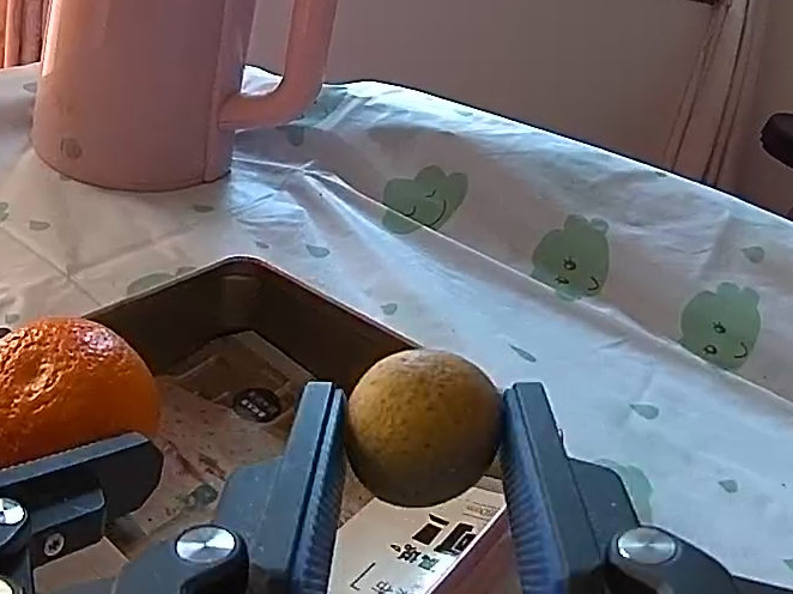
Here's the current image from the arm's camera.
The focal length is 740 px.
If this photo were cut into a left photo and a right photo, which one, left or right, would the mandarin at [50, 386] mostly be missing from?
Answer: right
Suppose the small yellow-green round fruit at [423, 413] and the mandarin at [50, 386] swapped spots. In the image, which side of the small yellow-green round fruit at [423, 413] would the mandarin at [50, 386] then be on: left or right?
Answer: right
